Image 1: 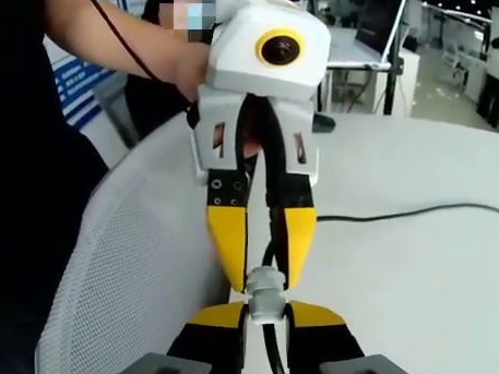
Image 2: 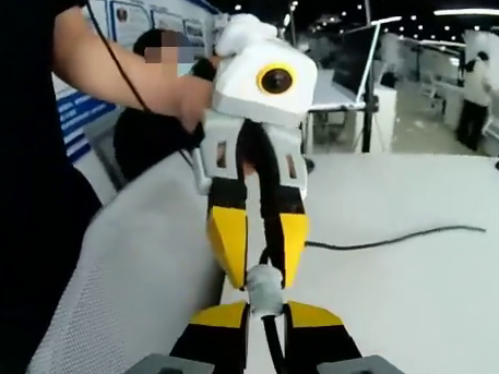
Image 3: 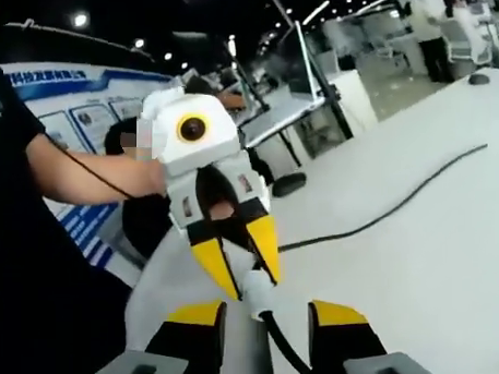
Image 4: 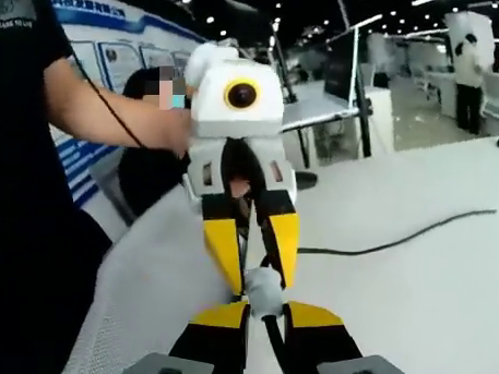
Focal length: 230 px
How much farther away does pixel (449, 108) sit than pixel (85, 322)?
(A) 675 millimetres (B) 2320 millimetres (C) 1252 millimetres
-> B
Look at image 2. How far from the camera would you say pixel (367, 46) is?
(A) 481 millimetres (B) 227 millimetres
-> A
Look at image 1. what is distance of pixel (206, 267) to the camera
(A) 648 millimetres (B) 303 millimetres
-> B
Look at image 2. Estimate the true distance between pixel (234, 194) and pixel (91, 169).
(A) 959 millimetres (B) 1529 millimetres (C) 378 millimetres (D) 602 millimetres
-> B
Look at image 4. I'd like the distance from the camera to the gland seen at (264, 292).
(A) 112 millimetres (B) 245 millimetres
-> A
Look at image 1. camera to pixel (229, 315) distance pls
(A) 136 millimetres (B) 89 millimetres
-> B
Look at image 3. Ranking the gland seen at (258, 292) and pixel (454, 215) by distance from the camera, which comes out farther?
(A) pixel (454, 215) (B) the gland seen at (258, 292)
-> A
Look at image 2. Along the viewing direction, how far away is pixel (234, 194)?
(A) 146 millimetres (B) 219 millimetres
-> A
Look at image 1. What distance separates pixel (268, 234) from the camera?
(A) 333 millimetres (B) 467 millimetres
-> A
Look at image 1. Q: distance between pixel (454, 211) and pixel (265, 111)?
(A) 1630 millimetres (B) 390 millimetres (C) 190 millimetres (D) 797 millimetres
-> B
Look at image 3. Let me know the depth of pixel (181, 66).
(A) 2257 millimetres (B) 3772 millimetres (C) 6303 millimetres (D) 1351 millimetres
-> B
